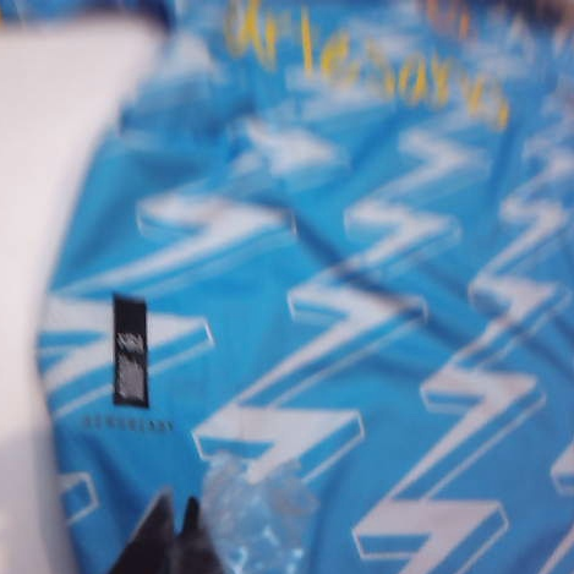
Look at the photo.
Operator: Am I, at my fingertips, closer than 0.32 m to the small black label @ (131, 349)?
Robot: Yes
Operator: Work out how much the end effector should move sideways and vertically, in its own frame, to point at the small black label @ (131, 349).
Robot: Left by 0.037 m, down by 0.060 m
